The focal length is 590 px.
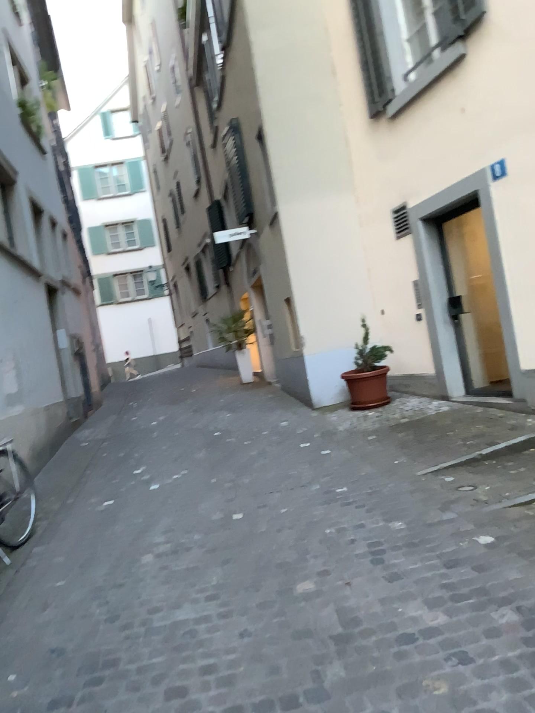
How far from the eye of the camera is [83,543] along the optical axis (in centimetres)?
394

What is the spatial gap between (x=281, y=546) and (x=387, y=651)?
3.99ft

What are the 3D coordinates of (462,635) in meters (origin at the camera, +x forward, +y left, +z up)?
(2.35, -0.78, -1.14)

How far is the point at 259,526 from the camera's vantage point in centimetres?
383

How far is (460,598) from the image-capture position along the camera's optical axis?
2617mm

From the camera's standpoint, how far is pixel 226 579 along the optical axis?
10.3 ft

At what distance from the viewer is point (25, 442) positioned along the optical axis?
4.99 metres

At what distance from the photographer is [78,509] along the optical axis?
15.3 feet

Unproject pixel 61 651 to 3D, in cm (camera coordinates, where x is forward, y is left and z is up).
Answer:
(264, 91, -135)

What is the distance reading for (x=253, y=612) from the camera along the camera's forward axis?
9.04 ft

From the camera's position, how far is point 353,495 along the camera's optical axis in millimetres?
4148

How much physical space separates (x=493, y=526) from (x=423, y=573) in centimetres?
68

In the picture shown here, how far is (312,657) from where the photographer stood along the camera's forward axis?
2.36m

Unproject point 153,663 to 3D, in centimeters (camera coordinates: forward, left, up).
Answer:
(246, 47, -130)
